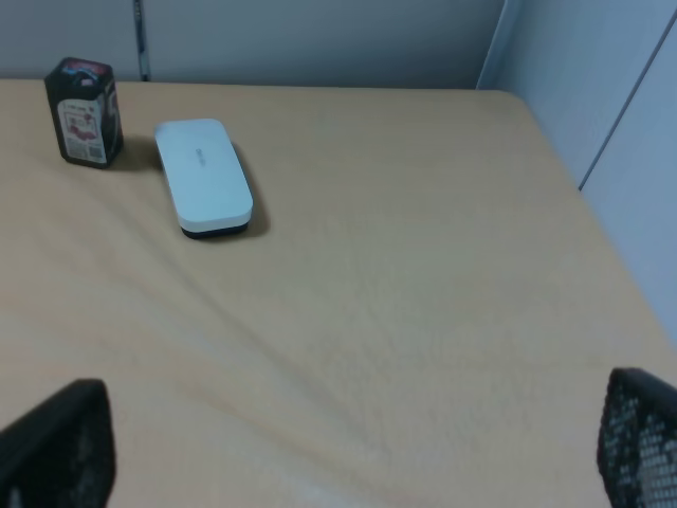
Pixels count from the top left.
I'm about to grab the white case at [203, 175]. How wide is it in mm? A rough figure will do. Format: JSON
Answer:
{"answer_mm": 63}
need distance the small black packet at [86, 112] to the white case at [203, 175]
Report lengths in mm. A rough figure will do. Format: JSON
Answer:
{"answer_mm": 103}
